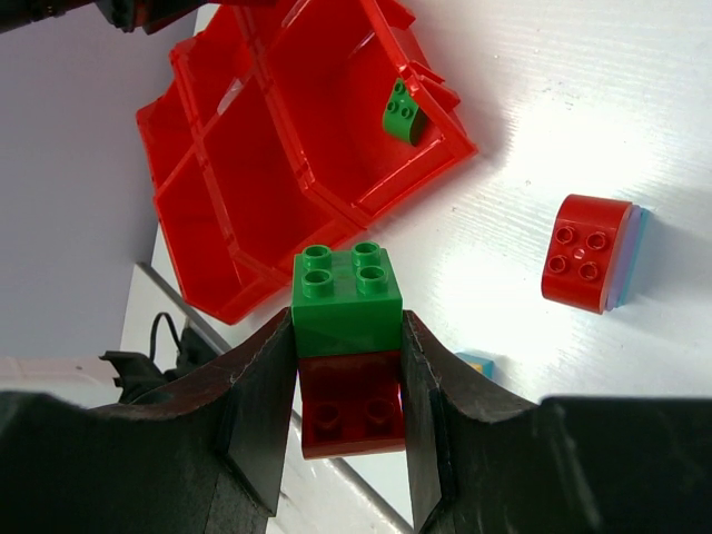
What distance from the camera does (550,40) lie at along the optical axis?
309 mm

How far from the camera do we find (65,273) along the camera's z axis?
26.88 inches

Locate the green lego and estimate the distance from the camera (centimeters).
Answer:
(401, 111), 36.4 centimeters

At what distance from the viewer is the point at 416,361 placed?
98 mm

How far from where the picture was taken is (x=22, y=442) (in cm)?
3.5

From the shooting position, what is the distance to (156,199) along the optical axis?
52.5 centimetres

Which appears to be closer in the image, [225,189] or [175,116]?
[225,189]

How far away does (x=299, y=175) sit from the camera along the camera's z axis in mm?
367

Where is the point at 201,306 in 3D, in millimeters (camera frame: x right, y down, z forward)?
(-190, 49, 508)

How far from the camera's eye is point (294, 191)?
1.582ft

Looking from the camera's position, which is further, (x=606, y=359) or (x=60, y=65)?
(x=60, y=65)

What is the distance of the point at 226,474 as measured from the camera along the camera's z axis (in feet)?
0.238

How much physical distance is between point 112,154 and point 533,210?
627 millimetres

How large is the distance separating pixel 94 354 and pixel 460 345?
2.315ft

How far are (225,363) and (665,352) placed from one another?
28.1 cm

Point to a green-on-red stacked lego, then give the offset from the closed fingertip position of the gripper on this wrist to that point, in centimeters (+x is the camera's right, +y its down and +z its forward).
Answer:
(346, 292), offset (0.0, -1.0, -2.0)

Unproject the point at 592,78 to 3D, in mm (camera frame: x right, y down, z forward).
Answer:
(154, -126, 292)

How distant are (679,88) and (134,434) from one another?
1.080 feet

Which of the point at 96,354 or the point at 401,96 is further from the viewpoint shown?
the point at 96,354

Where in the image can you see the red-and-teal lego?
(590, 254)
